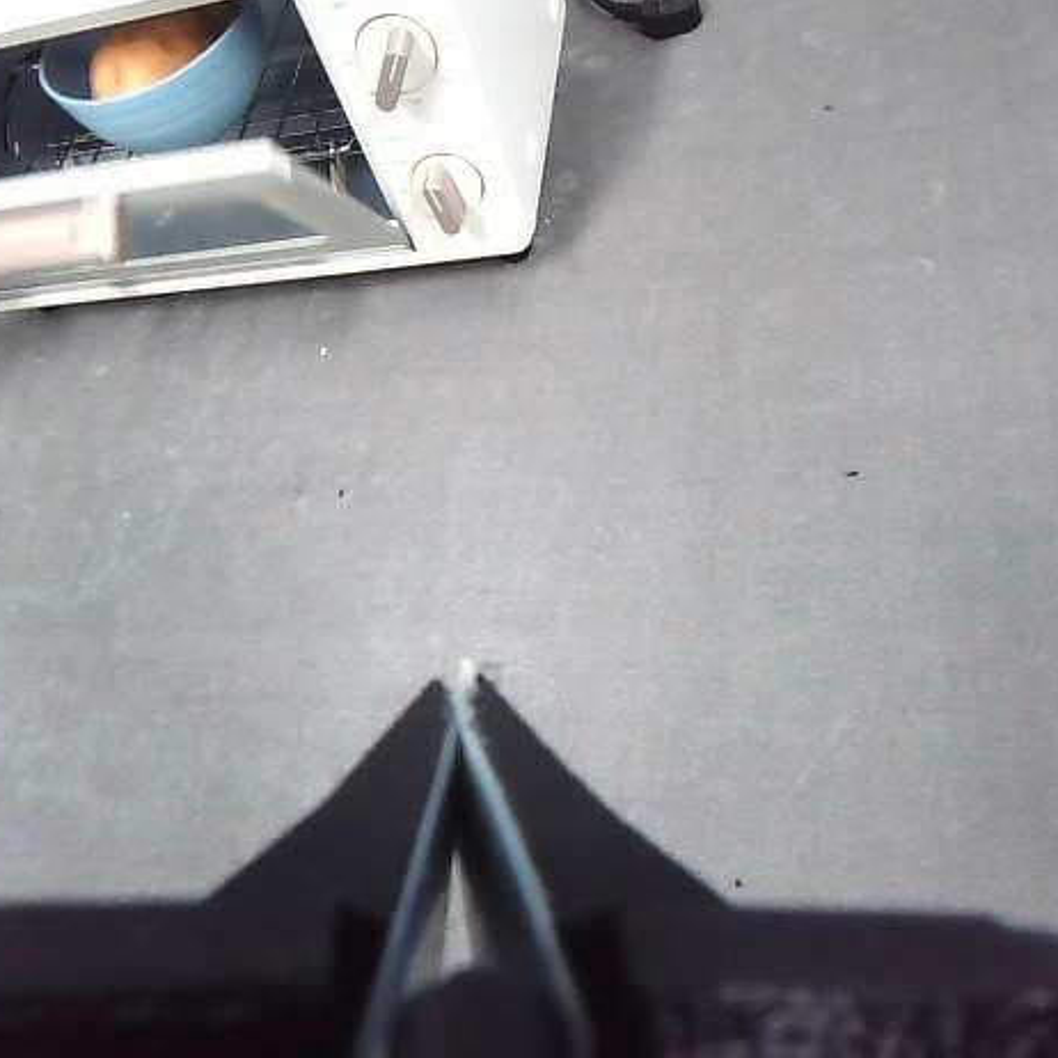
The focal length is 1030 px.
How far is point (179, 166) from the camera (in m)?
0.462
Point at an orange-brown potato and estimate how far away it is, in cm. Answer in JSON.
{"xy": [149, 56], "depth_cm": 50.0}
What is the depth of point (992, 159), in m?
0.525
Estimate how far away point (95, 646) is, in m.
0.527
